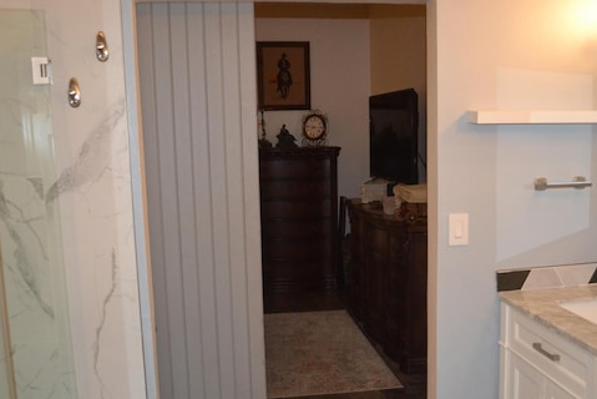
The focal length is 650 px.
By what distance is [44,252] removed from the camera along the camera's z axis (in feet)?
7.41

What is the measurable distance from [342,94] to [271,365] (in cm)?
313

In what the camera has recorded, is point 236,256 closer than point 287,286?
Yes

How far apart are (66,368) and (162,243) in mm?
558

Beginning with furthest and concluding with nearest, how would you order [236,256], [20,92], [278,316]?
[278,316]
[236,256]
[20,92]

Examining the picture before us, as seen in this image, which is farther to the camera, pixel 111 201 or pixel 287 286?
pixel 287 286

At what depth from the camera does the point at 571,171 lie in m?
2.62

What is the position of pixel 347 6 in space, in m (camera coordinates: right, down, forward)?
(0.47, -1.85, 6.31)

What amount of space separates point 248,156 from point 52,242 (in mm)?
768

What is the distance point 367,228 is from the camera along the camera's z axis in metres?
4.76

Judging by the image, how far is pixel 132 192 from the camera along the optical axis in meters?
2.35

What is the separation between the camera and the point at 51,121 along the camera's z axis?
2.25m

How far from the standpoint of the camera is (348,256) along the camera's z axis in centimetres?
599

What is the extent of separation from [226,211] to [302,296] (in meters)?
3.56

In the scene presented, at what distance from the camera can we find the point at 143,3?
95.0 inches

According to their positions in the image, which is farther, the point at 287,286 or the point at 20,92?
the point at 287,286

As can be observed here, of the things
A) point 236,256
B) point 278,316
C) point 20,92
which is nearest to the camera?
point 20,92

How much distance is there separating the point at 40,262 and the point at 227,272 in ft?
2.24

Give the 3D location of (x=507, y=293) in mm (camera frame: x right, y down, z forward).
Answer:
(844, 379, 2570)

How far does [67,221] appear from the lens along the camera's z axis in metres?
2.30

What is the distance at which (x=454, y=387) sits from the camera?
2634mm

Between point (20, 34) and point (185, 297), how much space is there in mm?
1096

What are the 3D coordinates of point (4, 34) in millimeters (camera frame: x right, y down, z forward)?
(-937, -526, 2146)
